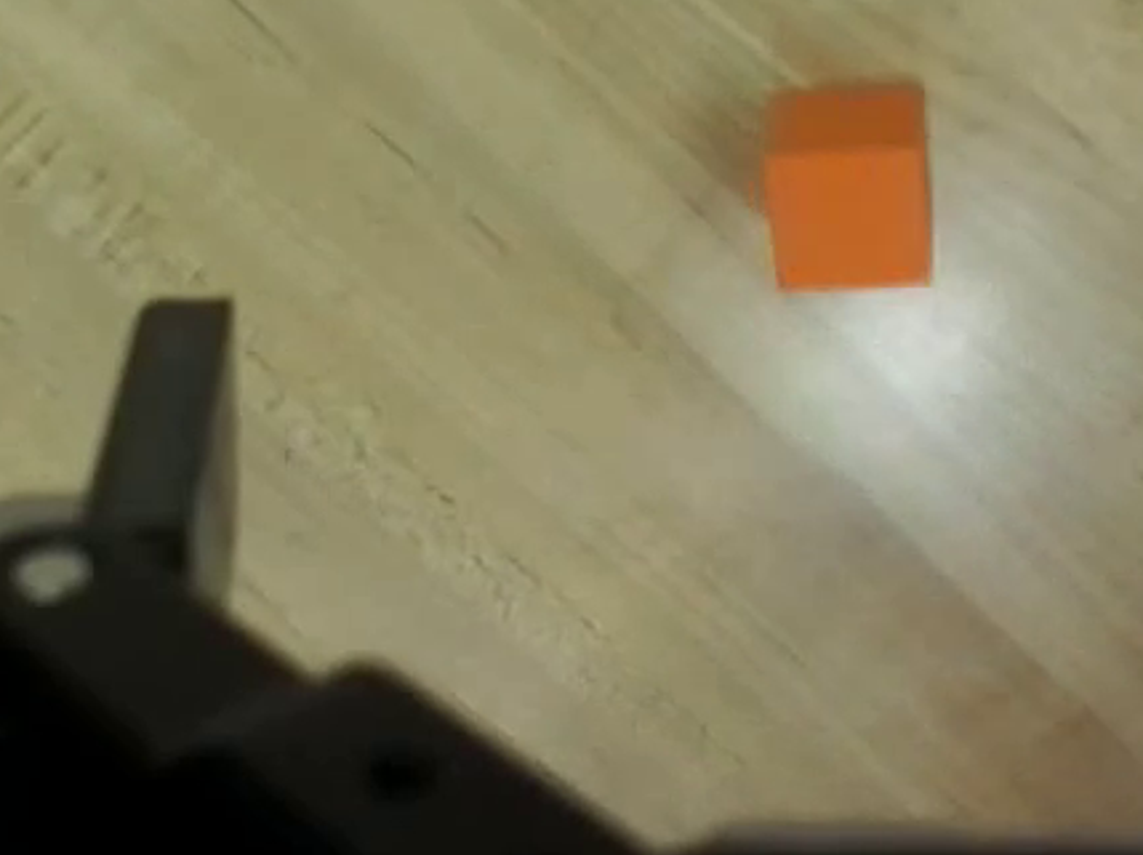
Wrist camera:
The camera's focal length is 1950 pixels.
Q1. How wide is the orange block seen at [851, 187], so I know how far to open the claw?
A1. 0.028m

